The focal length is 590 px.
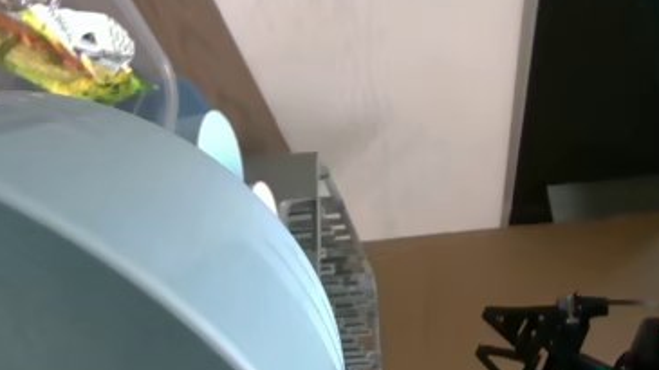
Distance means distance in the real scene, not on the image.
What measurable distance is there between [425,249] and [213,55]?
733 millimetres

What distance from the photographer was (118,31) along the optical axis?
0.704ft

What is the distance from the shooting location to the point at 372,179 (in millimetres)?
1060

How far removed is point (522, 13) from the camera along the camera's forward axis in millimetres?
739

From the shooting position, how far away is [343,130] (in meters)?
0.93

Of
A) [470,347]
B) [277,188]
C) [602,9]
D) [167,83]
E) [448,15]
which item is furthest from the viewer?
[470,347]

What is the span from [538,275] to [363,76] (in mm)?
615

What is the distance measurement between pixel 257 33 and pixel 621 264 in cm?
85.8

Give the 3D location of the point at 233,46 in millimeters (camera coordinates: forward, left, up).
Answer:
(747, 120, 173)

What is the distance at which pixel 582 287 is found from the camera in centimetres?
114.6

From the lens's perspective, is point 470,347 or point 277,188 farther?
point 470,347

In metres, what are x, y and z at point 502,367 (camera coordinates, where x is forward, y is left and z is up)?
(0.704, -0.212, -0.224)

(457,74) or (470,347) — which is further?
(470,347)

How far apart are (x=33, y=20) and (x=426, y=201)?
3.268 ft

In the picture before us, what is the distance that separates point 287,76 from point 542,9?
0.35 metres

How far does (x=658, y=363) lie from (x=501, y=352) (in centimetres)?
17.7

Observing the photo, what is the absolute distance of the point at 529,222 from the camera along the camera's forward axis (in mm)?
1233

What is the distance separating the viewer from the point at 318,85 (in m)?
0.84

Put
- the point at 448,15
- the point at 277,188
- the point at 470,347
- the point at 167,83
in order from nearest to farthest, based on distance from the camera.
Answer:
the point at 167,83 < the point at 277,188 < the point at 448,15 < the point at 470,347

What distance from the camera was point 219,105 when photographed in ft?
2.18

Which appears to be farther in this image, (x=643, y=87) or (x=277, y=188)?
(x=643, y=87)

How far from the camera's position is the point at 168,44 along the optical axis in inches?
21.83

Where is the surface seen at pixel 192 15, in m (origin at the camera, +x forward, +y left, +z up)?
(0.620, 0.142, 0.175)
